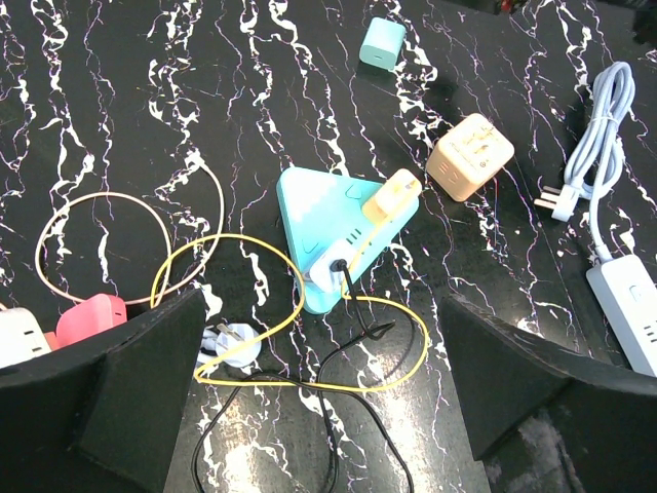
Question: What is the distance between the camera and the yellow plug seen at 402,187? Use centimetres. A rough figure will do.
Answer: 33 cm

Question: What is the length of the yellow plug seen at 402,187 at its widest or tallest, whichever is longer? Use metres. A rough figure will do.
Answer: 0.05 m

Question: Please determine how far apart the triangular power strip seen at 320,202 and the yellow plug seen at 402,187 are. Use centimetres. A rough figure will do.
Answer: 8 cm

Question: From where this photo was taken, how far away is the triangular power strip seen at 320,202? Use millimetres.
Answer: 366 mm

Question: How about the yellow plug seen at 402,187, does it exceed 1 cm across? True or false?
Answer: true

